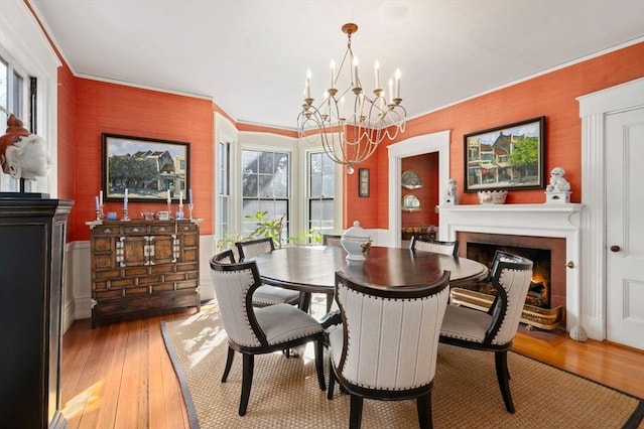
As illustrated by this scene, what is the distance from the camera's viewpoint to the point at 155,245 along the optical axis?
3.39 metres

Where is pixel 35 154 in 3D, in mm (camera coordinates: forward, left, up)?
(1369, 1245, 261)

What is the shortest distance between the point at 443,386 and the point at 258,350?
1.31 meters

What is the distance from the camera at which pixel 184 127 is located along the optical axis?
394 cm

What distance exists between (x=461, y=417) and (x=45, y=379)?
2.09 meters

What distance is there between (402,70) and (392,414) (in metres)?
3.00

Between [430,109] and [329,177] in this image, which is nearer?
[430,109]

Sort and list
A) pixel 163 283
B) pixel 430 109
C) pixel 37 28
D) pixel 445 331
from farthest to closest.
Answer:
pixel 430 109, pixel 163 283, pixel 37 28, pixel 445 331

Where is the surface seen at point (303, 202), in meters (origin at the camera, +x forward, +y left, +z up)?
(5.41, 0.31, 0.20)

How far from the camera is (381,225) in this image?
5302 millimetres

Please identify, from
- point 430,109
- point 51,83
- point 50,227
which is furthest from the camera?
point 430,109

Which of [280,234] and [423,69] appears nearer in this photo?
[423,69]

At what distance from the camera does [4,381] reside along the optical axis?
123 centimetres

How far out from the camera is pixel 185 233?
354 cm

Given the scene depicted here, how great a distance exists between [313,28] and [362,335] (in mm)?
2261

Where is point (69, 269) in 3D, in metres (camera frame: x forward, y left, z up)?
(3.32, 2.67, -0.58)

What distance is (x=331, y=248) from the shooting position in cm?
314

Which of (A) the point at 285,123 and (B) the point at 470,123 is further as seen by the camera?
(A) the point at 285,123

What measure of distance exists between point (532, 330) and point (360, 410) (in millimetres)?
2592

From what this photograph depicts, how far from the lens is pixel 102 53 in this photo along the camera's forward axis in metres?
2.94

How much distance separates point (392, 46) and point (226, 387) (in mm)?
2975

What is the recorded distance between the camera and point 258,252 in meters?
3.16

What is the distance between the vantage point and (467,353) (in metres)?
2.65
